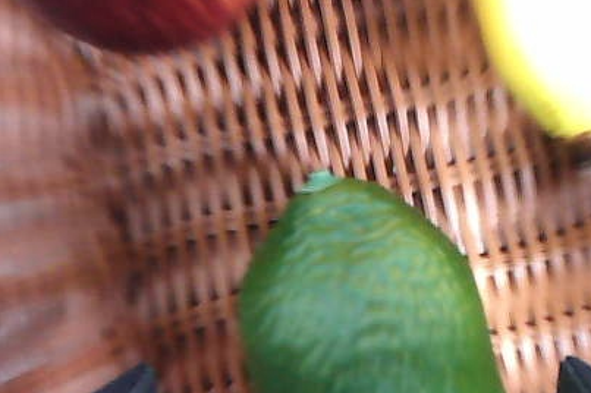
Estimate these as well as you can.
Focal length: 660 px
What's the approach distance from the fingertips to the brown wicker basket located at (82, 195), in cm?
4.6
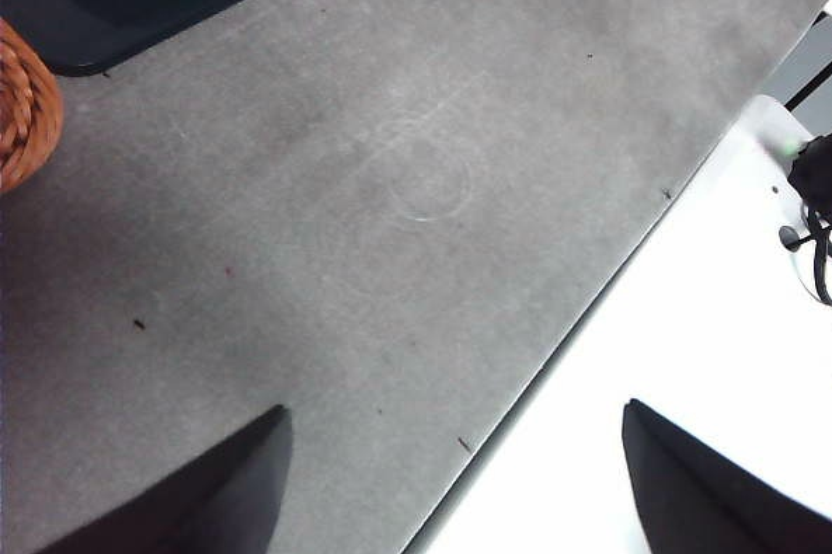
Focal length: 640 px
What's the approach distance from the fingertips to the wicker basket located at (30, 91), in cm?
12.9
